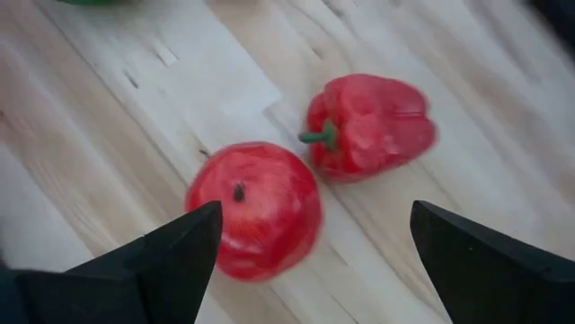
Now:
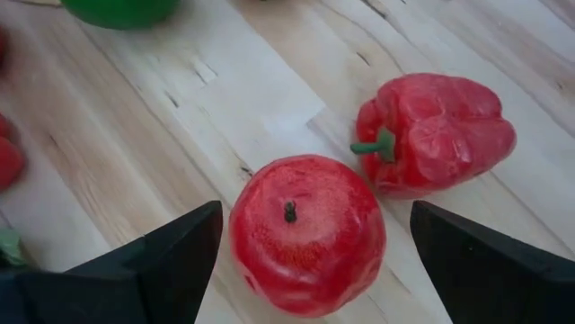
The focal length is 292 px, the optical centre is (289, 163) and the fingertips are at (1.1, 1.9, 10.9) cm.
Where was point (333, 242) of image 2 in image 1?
[275, 219]
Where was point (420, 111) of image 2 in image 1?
[358, 108]
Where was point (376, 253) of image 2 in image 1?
[313, 228]
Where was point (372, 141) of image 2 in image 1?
[318, 132]
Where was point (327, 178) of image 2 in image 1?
[274, 164]
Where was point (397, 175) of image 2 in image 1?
[337, 162]
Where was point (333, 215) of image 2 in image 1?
[276, 196]
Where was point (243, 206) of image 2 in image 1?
[197, 186]
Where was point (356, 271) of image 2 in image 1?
[293, 243]
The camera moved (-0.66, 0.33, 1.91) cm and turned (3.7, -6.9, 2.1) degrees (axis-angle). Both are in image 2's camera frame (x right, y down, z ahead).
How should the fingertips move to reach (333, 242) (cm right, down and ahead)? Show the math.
Match in image 1: (275, 219)
Lens distortion: small
Without the rotation = (275, 219) rotated by (-3.7, 6.9, -2.1) degrees = (313, 239)
Shift in x = 313 - 333 = -20 px
Pixels from centre = 313 - 289 = 24 px
Depth = (focal length * move right - pixels from centre * move ahead) / shift = (292 * (-0.66) - 24 * 1.91) / (-20) = (-192.72 - 45.84) / (-20) = -238.56 / (-20) = 11.9 cm
Right of the camera = (x - centre x) * depth / focal length = (333 - 289) * 11.9 / 292 = 1.8 cm
Down from the camera = (y - centre y) * depth / focal length = (242 - 163) * 11.9 / 292 = 3.2 cm
Offset = (right, down, depth) - fingertips = (1.8, 3.2, 11.9) - (1.1, 1.9, 10.9) = (0.7, 1.3, 1.0) cm
Between the fingers? maybe
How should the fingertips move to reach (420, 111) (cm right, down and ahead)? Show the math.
Match in image 1: (358, 108)
Lens distortion: small, but there's too little parallax to triangulate reliably
Depth by eye ~ 14.1 cm
Right of the camera = (x - centre x) * depth / focal length = (420 - 289) * 14.1 / 292 = 6.3 cm
Down from the camera = (y - centre y) * depth / focal length = (111 - 163) * 14.1 / 292 = -2.5 cm
Offset = (right, down, depth) - fingertips = (6.3, -2.5, 14.1) - (1.1, 1.9, 10.9) = (5.2, -4.4, 3.2) cm
Between the fingers? no
